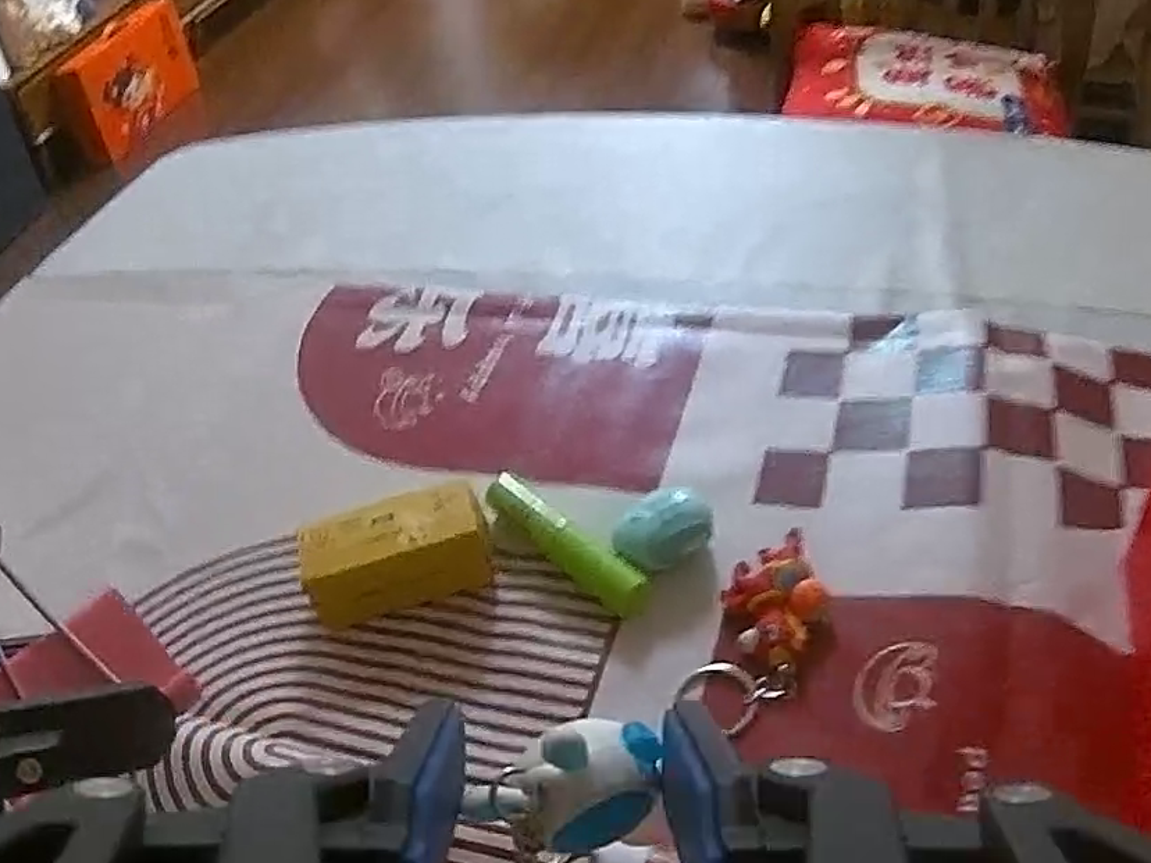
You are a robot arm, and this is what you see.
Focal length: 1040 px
**If you had to point to where the small carton seen at (395, 570) isn't, would you point left or right of centre?
A. left B. right**
B

**To pan the camera from the dragon charm seen at (773, 601) toward the tube seen at (565, 560), which way should it turn, left or right?
A. right B. left**
B

**To centre the dragon charm seen at (773, 601) in the next shot, should the wrist yaw left or right?
A. right B. left**
A

